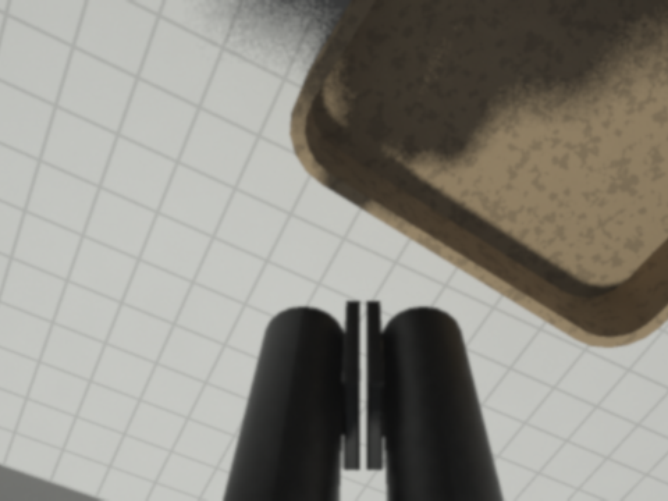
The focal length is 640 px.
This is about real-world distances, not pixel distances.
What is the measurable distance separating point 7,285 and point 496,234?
12.5 cm

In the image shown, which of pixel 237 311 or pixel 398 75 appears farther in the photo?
pixel 237 311

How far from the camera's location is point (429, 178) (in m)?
0.148

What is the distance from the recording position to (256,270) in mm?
164

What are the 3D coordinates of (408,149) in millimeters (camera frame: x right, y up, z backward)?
(17, 23, -145)

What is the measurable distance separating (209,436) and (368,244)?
0.258ft

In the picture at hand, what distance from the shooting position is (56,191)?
0.515ft

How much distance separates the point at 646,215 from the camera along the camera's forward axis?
14.9 centimetres

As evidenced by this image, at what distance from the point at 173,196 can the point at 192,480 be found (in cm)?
9.4

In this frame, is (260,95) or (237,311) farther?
(237,311)

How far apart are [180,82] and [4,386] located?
0.104 m

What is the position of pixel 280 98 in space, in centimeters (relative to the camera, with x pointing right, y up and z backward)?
(-1.2, 3.4, -14.4)

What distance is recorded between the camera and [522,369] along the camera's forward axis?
0.573 feet

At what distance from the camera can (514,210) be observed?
150mm

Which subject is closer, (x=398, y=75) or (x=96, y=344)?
(x=398, y=75)

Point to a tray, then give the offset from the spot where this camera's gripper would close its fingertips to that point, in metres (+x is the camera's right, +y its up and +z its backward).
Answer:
(565, 142), offset (0.047, 0.038, -0.044)

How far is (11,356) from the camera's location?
0.592 feet

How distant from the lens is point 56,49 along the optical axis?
0.142 m
